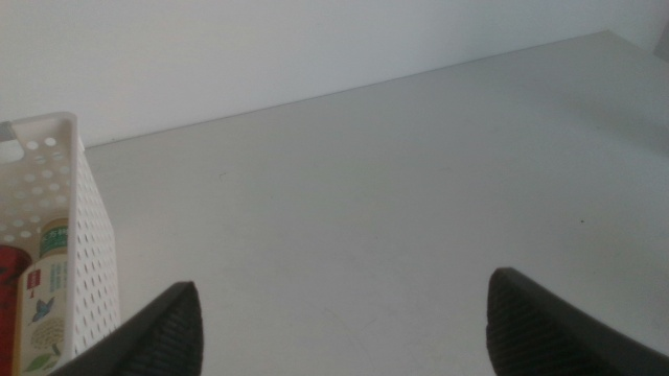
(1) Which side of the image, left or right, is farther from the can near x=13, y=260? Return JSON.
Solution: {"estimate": "right"}
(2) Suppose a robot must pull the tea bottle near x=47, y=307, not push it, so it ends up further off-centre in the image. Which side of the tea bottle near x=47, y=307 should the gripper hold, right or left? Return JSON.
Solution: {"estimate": "left"}
